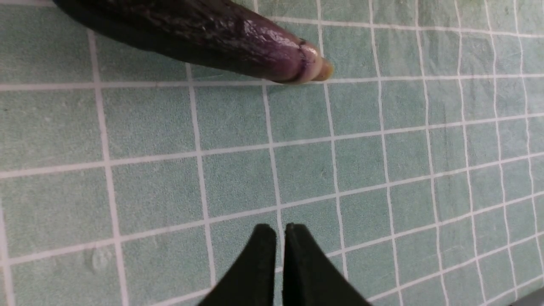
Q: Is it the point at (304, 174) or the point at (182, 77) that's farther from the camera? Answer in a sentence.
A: Given the point at (304, 174) and the point at (182, 77), the farther one from the lens is the point at (304, 174).
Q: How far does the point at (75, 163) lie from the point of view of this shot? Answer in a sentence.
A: In camera coordinates, the point at (75, 163) has a depth of 190 mm.
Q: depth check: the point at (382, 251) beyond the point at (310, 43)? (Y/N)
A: Y
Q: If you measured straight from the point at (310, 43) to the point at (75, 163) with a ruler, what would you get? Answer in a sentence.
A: A straight line from the point at (310, 43) to the point at (75, 163) would be 147 mm long.
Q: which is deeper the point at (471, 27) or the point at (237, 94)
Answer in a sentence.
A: Given the point at (471, 27) and the point at (237, 94), the farther one from the lens is the point at (471, 27).
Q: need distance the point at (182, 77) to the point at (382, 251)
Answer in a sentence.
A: Going straight from the point at (182, 77) to the point at (382, 251) covers 189 mm.
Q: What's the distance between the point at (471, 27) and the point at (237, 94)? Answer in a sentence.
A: The Euclidean distance from the point at (471, 27) to the point at (237, 94) measures 238 mm.
